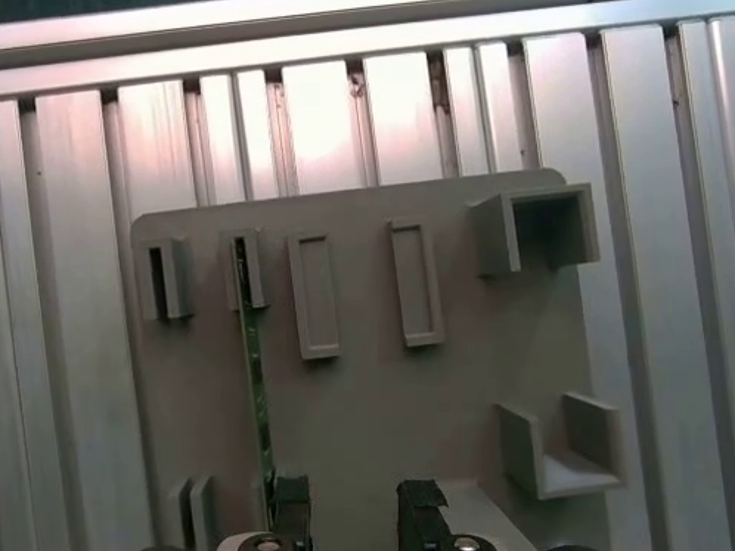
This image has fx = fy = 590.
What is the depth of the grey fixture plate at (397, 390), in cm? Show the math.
Real size ≈ 20.9 cm
Edges: (148, 435), (589, 382)
Size in the image = √((589 - 148)² + (435 - 382)²) = 444 px
Depth = focal length · real size / size in the image = 590 · 20.9 / 444 = 27.8 cm
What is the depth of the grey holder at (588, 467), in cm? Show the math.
Real size ≈ 5.1 cm
Edges: (501, 455), (618, 437)
Size in the image = √((618 - 501)² + (455 - 437)²) = 118 px
Depth = focal length · real size / size in the image = 590 · 5.1 / 118 = 25.5 cm
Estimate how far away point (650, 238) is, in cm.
28.5
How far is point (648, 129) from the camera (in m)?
0.287
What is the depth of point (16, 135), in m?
0.279
